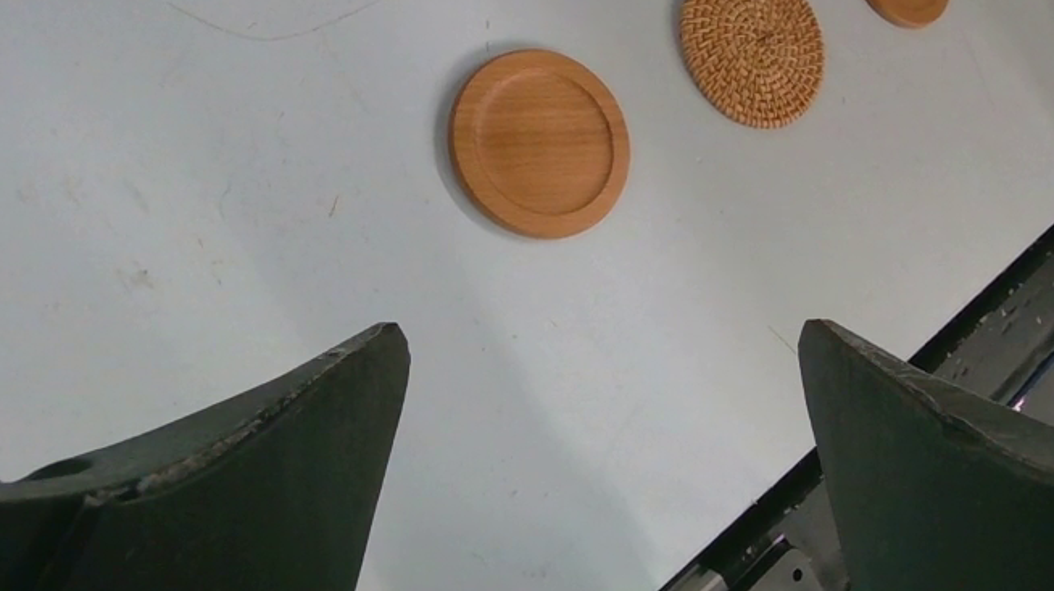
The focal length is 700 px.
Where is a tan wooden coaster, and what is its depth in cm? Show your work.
Pixel: (539, 128)
Opposite edges: (472, 76), (608, 212)
Size in the image = sqrt((608 - 472)^2 + (212 - 76)^2) = 192 px
Actual size: about 8.9 cm
Distance from the camera = focal length * actual size / size in the image = 700 * 8.9 / 192 = 32.4 cm
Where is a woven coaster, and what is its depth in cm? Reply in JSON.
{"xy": [751, 42], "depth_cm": 39.1}
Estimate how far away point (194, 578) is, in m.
0.073
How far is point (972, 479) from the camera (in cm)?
8.0
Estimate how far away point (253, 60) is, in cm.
28.0
